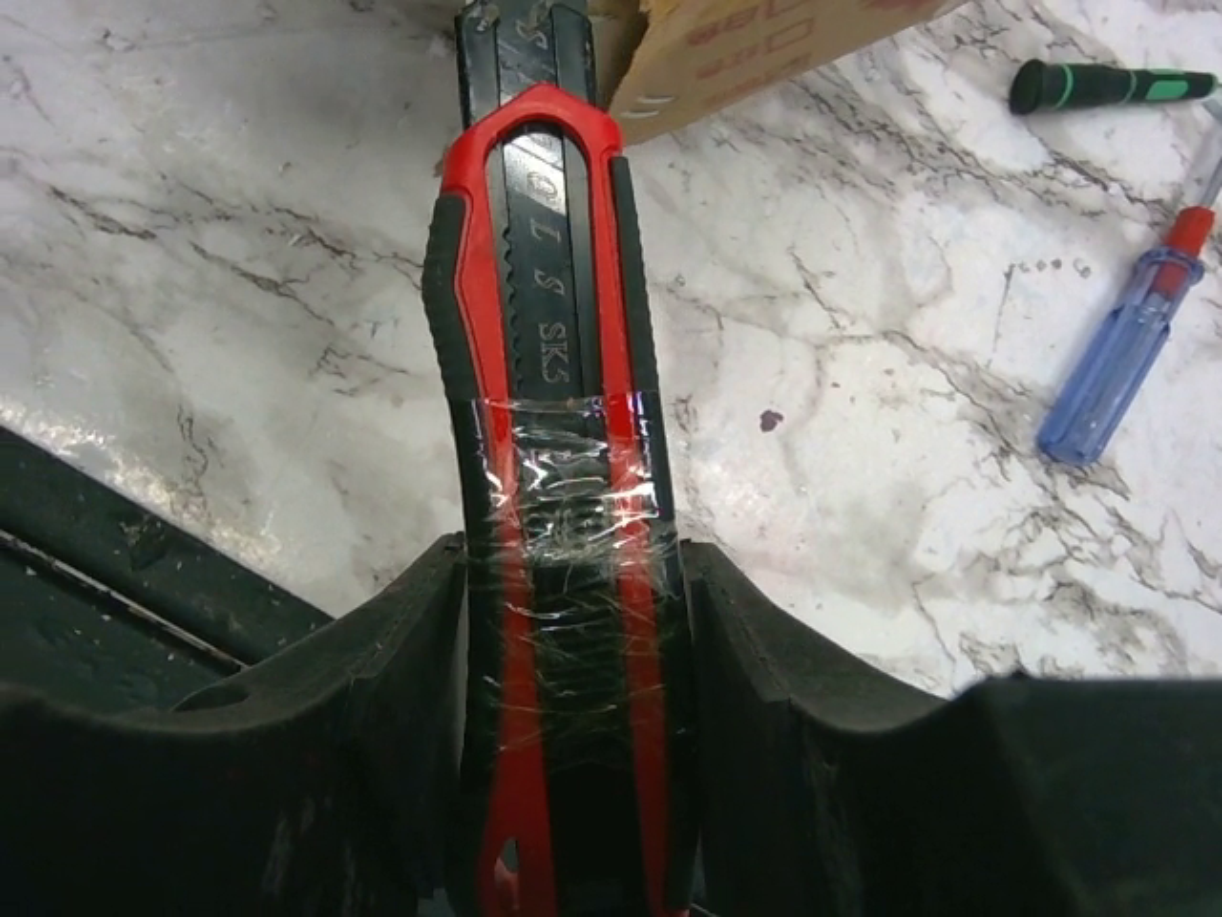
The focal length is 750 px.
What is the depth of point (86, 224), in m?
0.224
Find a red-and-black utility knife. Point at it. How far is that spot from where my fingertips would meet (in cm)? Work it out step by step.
Where the fingertips would meet: at (587, 562), depth ~ 14.9 cm
Red-and-black utility knife: at (575, 822), depth ~ 10.5 cm
Forward = object depth - fingertip depth = 10.5 - 14.9 = -4.4 cm
Right of the fingertips ~ 0.0 cm
Down from the fingertips ~ 3.1 cm
Total distance = sqrt(forward**2 + right**2 + down**2) = sqrt((-4.4)**2 + 0.0**2 + 3.1**2) = 5.4 cm
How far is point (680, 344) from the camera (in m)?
0.269
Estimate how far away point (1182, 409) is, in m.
0.325
